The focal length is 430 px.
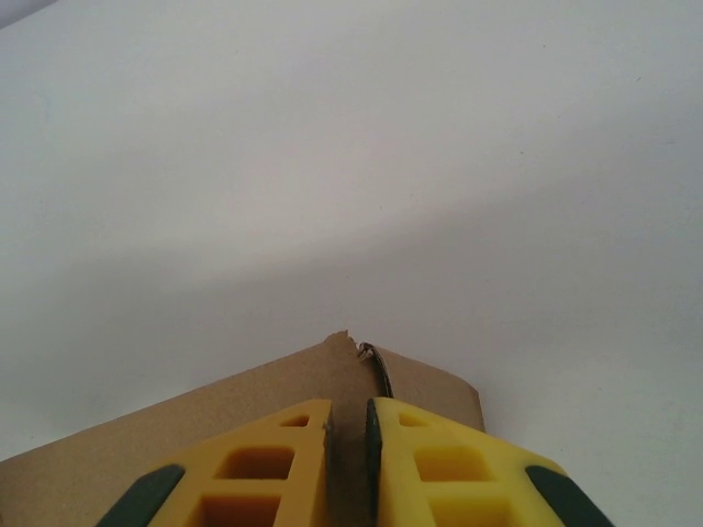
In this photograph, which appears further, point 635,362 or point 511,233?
point 511,233

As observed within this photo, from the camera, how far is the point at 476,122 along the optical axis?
8.45 inches

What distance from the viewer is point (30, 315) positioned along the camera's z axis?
324 mm

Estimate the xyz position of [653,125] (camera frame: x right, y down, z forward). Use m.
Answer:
(0.127, -0.058, 0.180)

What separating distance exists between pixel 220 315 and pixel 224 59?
191mm

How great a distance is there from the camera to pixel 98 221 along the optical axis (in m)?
0.321

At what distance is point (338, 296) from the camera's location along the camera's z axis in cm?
21.9

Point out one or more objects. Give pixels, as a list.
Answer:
- box [220,423]

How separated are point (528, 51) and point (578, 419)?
6.85 inches

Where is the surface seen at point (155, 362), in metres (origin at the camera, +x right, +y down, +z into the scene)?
(-0.120, 0.061, 0.258)

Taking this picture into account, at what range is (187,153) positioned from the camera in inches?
11.80

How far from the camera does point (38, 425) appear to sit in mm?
285

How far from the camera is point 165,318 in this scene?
0.265m

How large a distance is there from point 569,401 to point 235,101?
26.6cm

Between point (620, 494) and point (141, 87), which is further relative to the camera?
point (141, 87)

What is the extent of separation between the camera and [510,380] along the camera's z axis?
0.579ft

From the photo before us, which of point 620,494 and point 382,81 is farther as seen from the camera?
point 382,81

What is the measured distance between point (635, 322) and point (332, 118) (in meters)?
0.186
